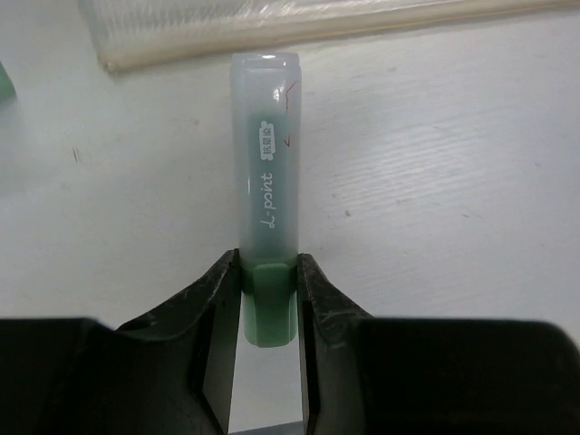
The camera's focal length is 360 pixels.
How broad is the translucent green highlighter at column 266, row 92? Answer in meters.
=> 0.023
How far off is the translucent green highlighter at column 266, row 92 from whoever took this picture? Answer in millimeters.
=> 121
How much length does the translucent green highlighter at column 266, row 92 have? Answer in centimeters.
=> 11.2
